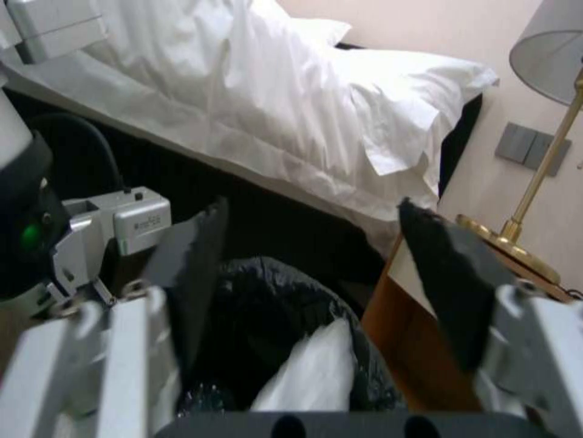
### what depth is the spot at x=421, y=400 at
Use metres. Leave out the unit.
0.851

### what depth is the spot at x=327, y=159 at
Use metres. Leave out the unit.
0.570

### what depth is the spot at x=269, y=241 at
Use metres. Leave out the unit.
0.705

### what depth is the spot at x=483, y=132 at
Use metres. Leave out the unit.
1.054

